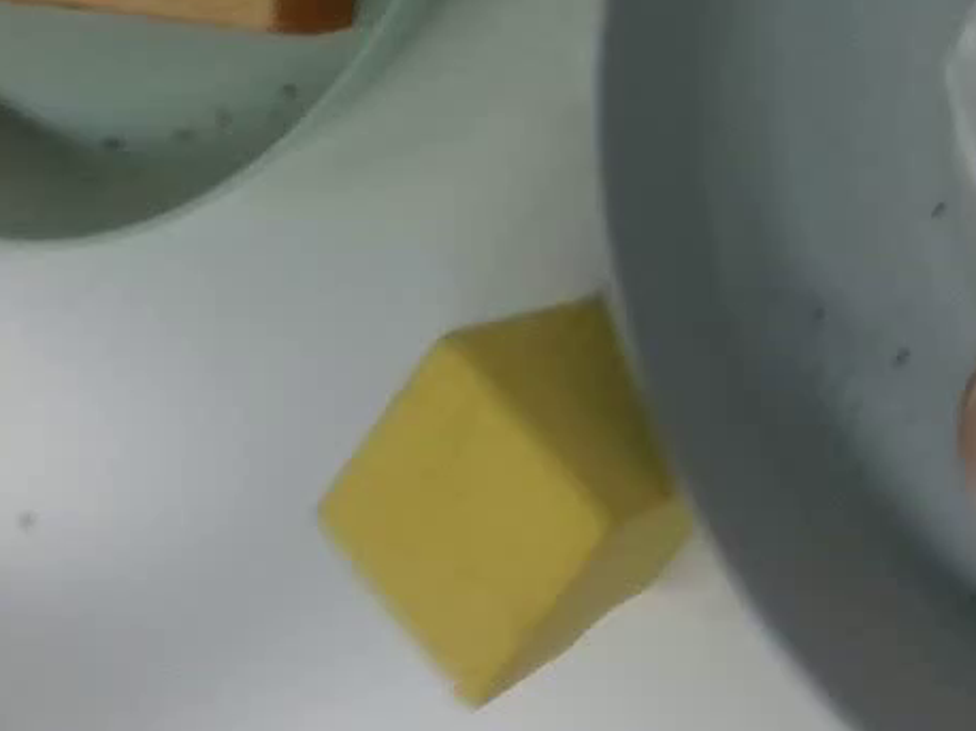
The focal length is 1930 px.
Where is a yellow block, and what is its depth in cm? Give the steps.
Location: (508, 521)
Opposite edges: (378, 594), (632, 392)
Apparent span = sqrt((632 - 378)**2 + (594 - 392)**2) = 325 px
Actual span ~ 4.3 cm
Depth = focal length * actual span / apparent span = 1930 * 4.3 / 325 = 25.5 cm
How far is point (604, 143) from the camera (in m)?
0.263
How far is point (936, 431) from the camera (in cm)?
25.2
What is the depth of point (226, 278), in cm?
31.3
